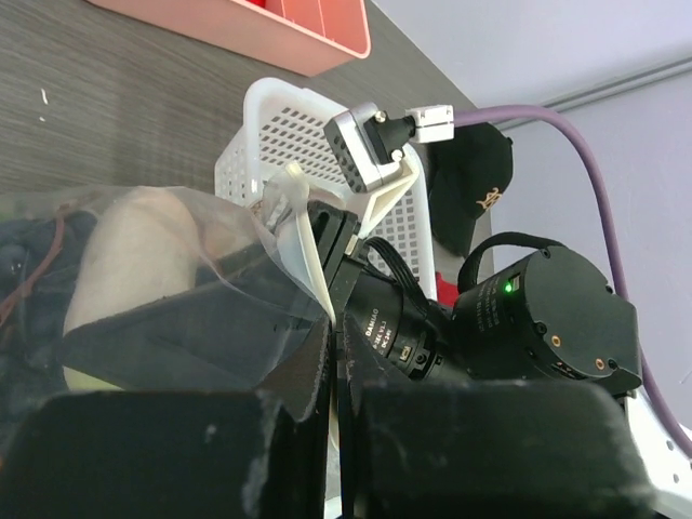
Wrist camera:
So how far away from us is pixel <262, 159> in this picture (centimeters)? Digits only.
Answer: 43.1
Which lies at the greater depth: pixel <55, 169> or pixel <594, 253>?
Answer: pixel <594, 253>
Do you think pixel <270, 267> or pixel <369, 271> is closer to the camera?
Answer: pixel <270, 267>
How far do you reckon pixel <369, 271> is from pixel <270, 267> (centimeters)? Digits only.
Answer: 6.3
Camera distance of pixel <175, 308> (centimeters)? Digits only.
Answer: 16.6
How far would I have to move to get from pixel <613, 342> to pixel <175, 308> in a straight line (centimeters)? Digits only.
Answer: 17.6
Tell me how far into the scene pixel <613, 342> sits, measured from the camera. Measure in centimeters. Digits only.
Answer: 17.0
